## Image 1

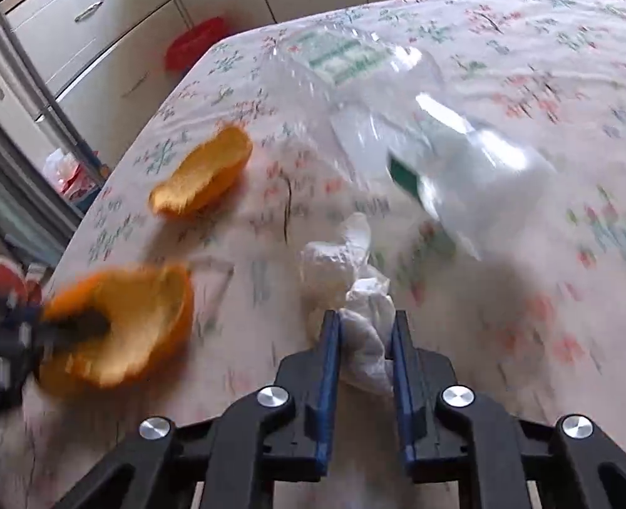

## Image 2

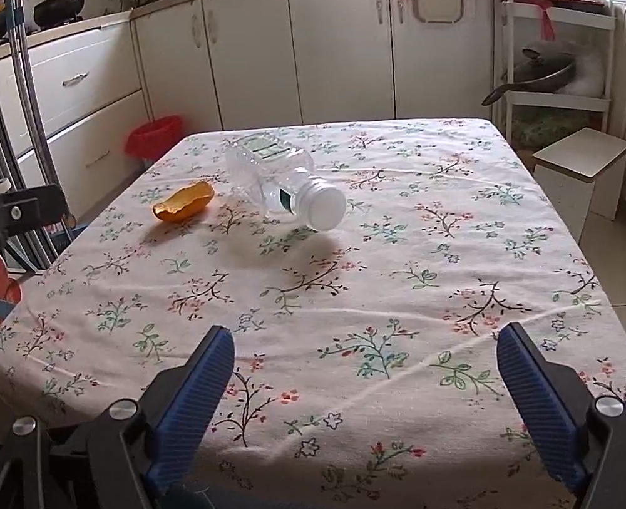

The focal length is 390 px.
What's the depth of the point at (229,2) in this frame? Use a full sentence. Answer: The point at (229,2) has a depth from the camera of 123.0 centimetres.
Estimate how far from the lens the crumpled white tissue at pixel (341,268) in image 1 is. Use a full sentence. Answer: From where the picture was taken, the crumpled white tissue at pixel (341,268) in image 1 is about 12.8 centimetres away.
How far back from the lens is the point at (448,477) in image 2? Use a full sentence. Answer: The range from the camera to the point at (448,477) in image 2 is 14.8 centimetres.
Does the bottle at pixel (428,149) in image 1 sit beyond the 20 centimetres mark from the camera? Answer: no
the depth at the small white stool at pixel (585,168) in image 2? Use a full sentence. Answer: In camera coordinates, the small white stool at pixel (585,168) in image 2 has a depth of 69.8 centimetres.
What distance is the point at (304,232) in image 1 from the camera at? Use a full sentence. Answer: From the lens, the point at (304,232) in image 1 is about 17.8 centimetres away.
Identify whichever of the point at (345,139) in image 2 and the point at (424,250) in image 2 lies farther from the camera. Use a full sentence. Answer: Of the point at (345,139) in image 2 and the point at (424,250) in image 2, the one with the larger depth is the point at (345,139) in image 2.
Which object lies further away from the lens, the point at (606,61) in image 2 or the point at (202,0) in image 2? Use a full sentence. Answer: Seen from the camera, of the point at (606,61) in image 2 and the point at (202,0) in image 2 the further one is the point at (202,0) in image 2.
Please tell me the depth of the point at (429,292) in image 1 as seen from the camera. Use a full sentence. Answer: The point at (429,292) in image 1 has a depth from the camera of 13.6 centimetres.
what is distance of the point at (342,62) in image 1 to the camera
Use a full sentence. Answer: The point at (342,62) in image 1 sits 14.8 centimetres from the camera.
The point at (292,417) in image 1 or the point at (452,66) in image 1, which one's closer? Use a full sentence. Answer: When the point at (452,66) in image 1 and the point at (292,417) in image 1 are compared by distance to the camera, the closer is the point at (292,417) in image 1.
